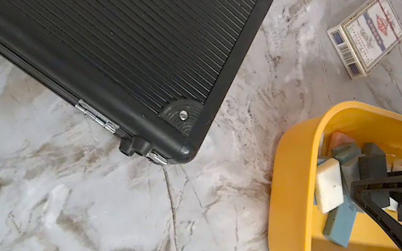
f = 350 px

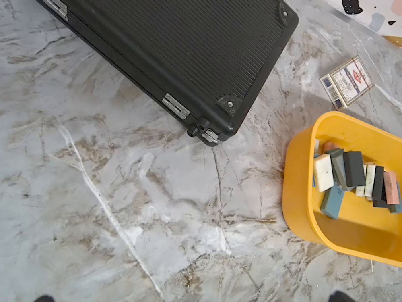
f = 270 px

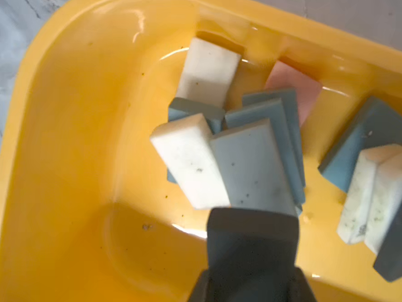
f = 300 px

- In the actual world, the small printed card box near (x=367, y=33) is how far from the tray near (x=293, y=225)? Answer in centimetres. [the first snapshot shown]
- The segment joining the small printed card box near (x=367, y=33) and the tray near (x=293, y=225) has a length of 22.3 centimetres.
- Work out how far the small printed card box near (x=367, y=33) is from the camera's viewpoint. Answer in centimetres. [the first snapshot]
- From where the picture was taken, the small printed card box near (x=367, y=33) is about 39.2 centimetres away.
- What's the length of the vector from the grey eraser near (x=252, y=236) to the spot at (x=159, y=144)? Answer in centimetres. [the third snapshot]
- The distance of the grey eraser near (x=252, y=236) from the spot at (x=159, y=144) is about 6.7 centimetres.
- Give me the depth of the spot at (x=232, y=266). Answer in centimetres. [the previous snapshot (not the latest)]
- The z-distance from the camera to the spot at (x=232, y=266) is 32.4 centimetres.
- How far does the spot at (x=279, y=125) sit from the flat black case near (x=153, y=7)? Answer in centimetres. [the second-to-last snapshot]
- Measured point to point, the flat black case near (x=153, y=7) and the spot at (x=279, y=125) are 22.4 centimetres apart.
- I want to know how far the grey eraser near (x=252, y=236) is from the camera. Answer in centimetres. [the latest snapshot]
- Along the camera's viewing axis, the grey eraser near (x=252, y=236) is 8.1 centimetres out.
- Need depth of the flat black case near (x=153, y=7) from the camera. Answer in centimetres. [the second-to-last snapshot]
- Measured from the camera, the flat black case near (x=153, y=7) is 28.9 centimetres away.
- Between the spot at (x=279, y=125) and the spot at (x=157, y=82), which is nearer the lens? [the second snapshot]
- Checking the spot at (x=157, y=82) against the spot at (x=279, y=125), the one with less depth is the spot at (x=157, y=82).
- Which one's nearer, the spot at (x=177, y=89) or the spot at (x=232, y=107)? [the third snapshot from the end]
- Of the two, the spot at (x=177, y=89) and the spot at (x=232, y=107), the one nearest the camera is the spot at (x=177, y=89).
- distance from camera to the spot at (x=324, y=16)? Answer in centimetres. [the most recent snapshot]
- Along the camera's viewing axis, the spot at (x=324, y=16) is 13.6 centimetres out.
